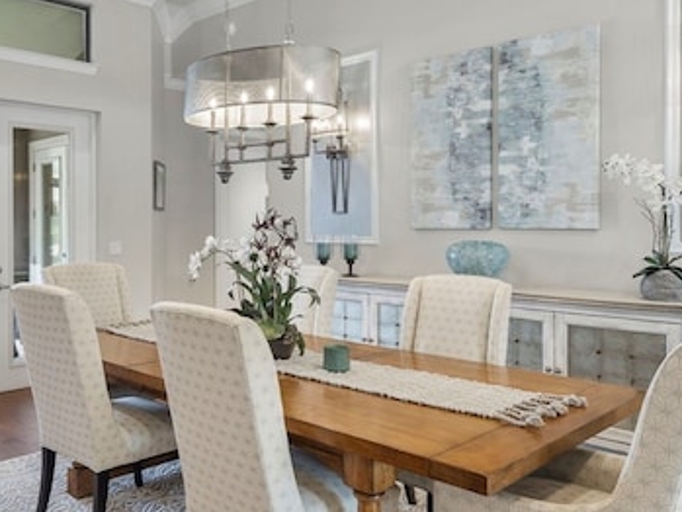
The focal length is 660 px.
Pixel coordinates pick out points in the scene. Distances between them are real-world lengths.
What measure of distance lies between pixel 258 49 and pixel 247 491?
1727 millimetres

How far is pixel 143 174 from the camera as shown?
226 inches

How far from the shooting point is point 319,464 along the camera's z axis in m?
2.26

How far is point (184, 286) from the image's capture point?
6.40 metres

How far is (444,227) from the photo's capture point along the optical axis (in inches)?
182

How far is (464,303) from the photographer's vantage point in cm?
306

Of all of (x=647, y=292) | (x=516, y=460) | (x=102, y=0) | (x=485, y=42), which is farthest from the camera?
(x=102, y=0)

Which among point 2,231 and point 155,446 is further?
point 2,231

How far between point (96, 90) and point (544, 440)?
4770 mm

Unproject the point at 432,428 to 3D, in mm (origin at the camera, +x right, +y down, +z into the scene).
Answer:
(244, 477, 1899)

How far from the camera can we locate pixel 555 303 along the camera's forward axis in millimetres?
3733

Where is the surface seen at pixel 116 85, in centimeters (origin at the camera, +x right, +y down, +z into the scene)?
(-195, -149, 552)

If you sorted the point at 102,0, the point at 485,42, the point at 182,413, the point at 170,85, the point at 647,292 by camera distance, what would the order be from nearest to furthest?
the point at 182,413, the point at 647,292, the point at 485,42, the point at 102,0, the point at 170,85

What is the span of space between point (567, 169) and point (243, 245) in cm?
231

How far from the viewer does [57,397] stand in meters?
2.55

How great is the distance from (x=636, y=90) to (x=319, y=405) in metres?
2.78

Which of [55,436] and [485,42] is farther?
[485,42]

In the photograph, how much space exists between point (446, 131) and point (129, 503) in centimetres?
303

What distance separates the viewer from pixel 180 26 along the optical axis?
6311 millimetres

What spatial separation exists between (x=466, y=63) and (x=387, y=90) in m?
0.65

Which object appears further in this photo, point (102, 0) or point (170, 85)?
point (170, 85)

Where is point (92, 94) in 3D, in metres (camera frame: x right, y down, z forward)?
(-2.10, -1.37, 5.34)

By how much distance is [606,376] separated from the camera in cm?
359
